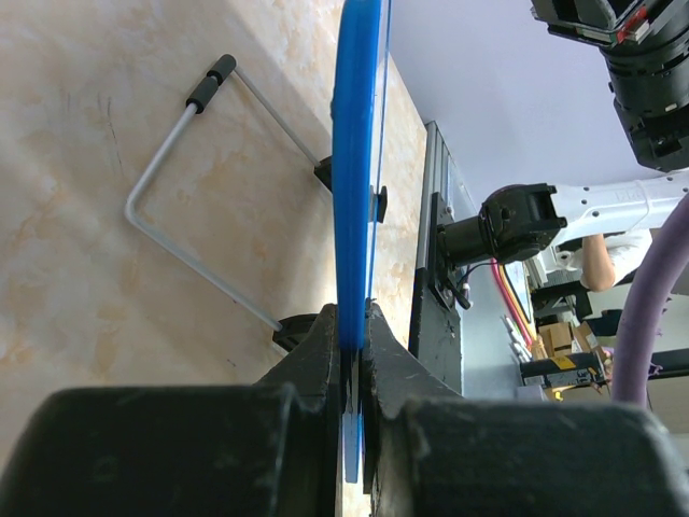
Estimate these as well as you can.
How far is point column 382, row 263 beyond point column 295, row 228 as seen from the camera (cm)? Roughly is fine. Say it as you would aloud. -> twelve centimetres
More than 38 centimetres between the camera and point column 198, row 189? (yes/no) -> no
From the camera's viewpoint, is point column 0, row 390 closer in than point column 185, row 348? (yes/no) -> yes
